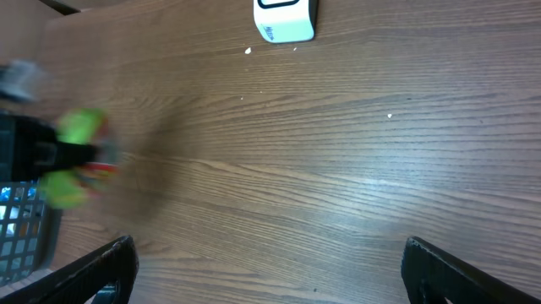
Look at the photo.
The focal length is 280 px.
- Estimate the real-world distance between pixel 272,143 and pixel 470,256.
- roughly 29.4 cm
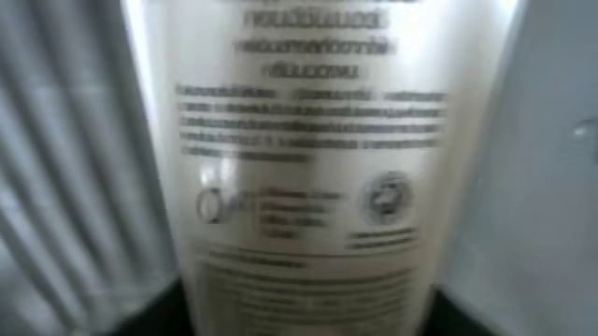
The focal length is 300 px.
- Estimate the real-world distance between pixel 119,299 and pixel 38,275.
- roughly 2.6 cm
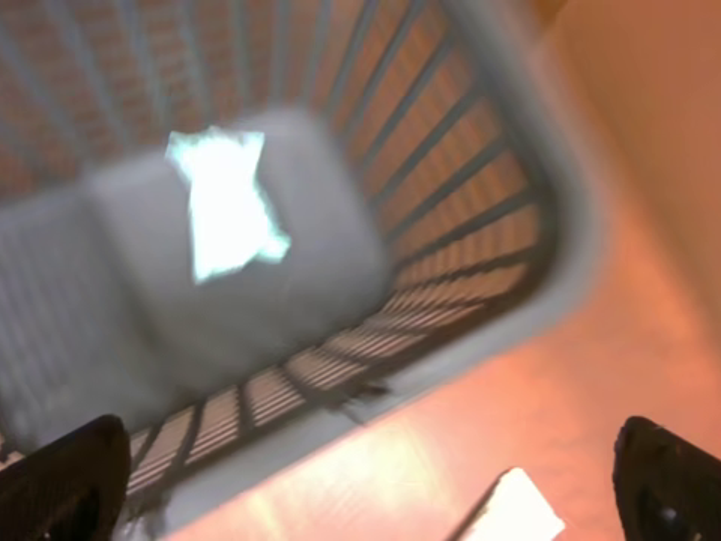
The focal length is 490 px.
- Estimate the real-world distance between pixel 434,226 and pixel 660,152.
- roughly 36.8 cm
